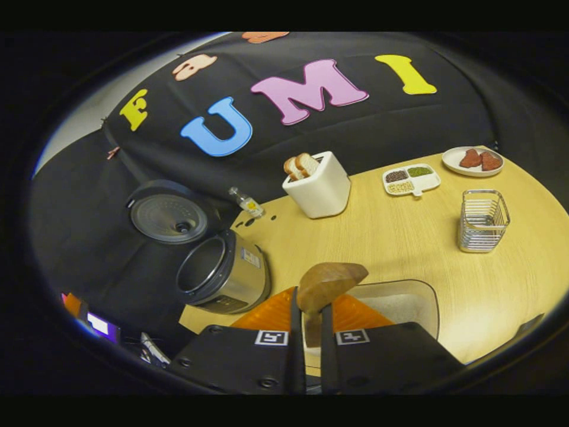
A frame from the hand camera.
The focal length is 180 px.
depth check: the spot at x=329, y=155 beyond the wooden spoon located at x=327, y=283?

yep

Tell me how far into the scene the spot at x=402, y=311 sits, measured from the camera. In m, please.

Looks like 0.186 meters.

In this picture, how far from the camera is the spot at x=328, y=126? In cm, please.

That's 58.4 centimeters.

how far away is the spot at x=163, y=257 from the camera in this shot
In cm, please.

87.2 centimeters, roughly.

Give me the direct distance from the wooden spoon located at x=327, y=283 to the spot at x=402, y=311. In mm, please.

It's about 214 millimeters.

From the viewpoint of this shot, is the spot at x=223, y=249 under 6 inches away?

nope

